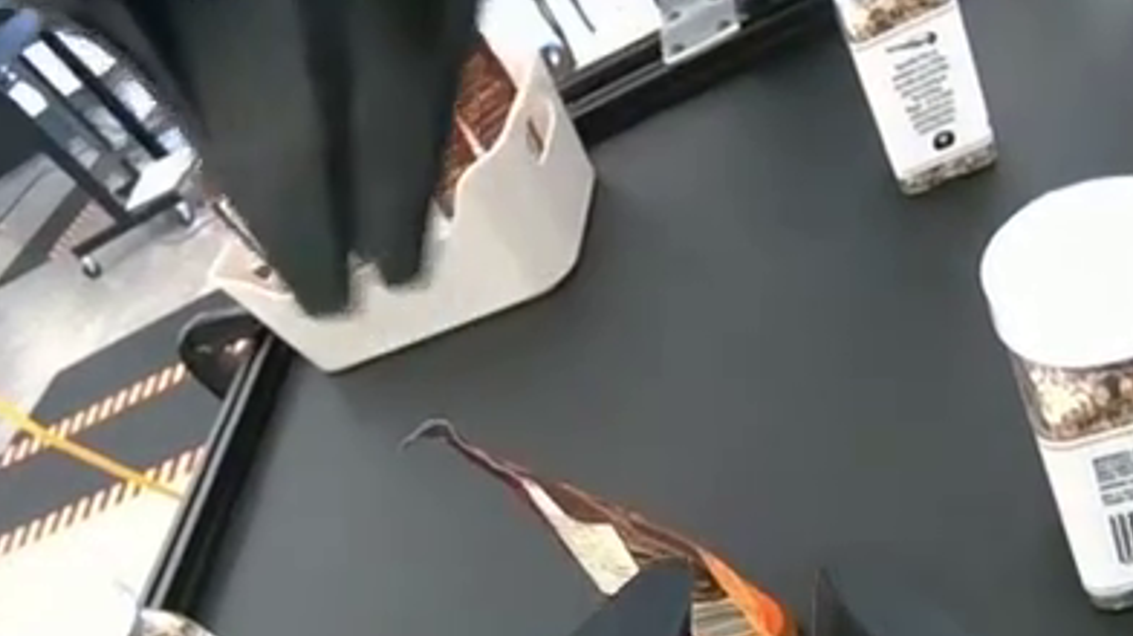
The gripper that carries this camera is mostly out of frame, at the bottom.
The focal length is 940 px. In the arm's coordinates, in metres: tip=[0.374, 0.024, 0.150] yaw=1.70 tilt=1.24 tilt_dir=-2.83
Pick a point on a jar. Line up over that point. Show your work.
Jar: pixel (1105, 258)
Spot straight below the gripper: below the picture
Error right in the picture ≈ 0.064 m
Error up in the picture ≈ 0.098 m
Picture right, in the arm's axes = (cos(yaw), sin(yaw)) = (cos(1.70), sin(1.70)) = (-0.129, 0.992)
Picture up, in the arm's axes = (-sin(yaw), cos(yaw)) = (-0.992, -0.129)
Move = error right * picture right + error up * picture up = 0.064 * (-0.129, 0.992) + 0.098 * (-0.992, -0.129) = (-0.105, 0.051) m
New position = tip + move = (0.374, 0.024) + (-0.105, 0.051) = (0.269, 0.075) m
Distance to move = sqrt((-0.105)^2 + 0.051^2) = 0.117 m
Lined up to begin with (within 0.02 m)? 0.117 >= 0.02, so no
